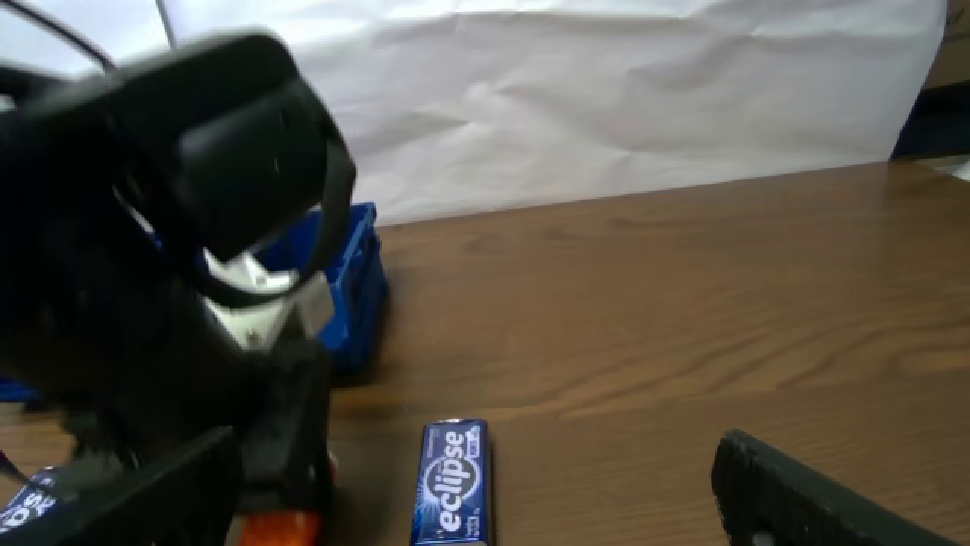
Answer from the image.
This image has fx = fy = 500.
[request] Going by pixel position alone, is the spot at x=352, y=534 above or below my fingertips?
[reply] Below.
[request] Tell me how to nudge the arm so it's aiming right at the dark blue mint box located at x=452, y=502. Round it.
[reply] 1 in left, then 6 in down.
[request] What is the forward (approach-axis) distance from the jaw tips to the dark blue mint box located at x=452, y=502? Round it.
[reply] 4 in.
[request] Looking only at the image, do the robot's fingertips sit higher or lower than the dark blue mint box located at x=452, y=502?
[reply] Higher.
